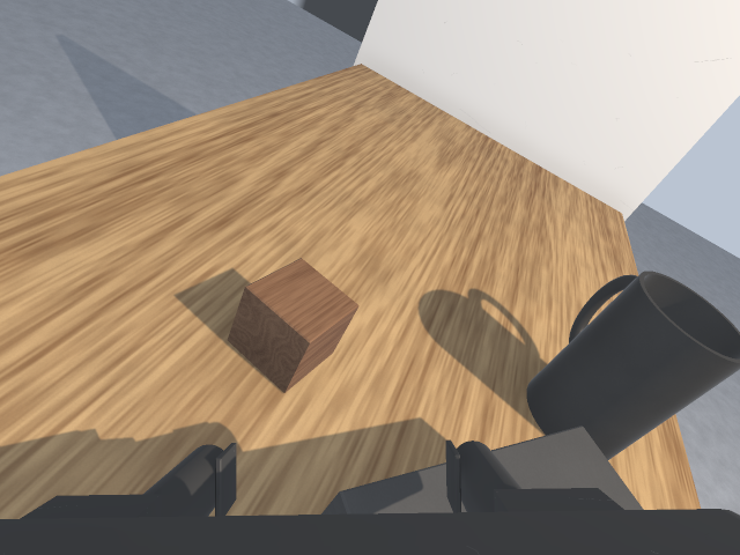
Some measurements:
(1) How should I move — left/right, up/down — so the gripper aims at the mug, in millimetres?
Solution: right 160 millimetres, up 22 millimetres
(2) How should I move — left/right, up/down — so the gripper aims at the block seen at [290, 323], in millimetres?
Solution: left 30 millimetres, up 45 millimetres
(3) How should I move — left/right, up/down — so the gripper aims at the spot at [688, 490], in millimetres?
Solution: right 236 millimetres, down 78 millimetres
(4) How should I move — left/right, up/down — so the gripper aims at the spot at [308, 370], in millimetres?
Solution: left 25 millimetres, up 17 millimetres
